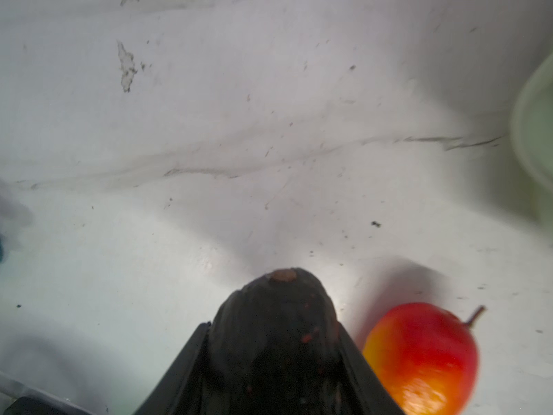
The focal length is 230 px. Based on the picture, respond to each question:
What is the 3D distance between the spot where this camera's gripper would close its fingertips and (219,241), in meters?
0.076

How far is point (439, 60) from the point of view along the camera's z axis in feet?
0.444

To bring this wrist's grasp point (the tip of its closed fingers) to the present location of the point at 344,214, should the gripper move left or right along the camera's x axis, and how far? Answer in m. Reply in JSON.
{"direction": "right", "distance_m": 0.047}

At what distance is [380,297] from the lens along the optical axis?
0.155 m

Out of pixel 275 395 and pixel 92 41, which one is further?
pixel 92 41

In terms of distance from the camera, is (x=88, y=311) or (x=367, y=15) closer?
(x=367, y=15)

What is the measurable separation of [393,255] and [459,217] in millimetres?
44

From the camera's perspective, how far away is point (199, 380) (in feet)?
0.217

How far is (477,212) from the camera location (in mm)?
144

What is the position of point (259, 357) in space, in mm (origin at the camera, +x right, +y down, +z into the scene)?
(-5, 36, 61)

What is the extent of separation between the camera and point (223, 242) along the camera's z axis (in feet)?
0.512

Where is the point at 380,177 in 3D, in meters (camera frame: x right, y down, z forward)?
(0.063, -0.017, 0.145)

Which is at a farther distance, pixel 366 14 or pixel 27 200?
pixel 27 200

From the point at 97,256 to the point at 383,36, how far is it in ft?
0.748

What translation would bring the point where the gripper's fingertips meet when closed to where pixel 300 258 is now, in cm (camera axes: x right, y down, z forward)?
(1.9, -1.8, 6.0)

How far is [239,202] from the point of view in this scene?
0.500ft

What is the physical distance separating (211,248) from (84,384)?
0.148 metres

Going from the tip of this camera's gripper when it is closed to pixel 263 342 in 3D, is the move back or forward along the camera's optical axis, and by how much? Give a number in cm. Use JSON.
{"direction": "back", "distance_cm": 3.3}

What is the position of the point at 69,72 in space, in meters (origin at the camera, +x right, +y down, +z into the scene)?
(-0.135, -0.083, 0.147)

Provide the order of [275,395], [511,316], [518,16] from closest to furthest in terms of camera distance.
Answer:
1. [275,395]
2. [518,16]
3. [511,316]

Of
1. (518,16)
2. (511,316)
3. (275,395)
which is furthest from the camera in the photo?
(511,316)

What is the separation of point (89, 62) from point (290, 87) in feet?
0.430

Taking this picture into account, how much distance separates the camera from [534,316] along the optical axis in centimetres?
15.2

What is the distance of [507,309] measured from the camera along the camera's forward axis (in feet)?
0.498

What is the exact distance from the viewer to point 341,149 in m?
0.145

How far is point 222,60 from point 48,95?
120 millimetres

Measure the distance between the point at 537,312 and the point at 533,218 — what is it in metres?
0.057
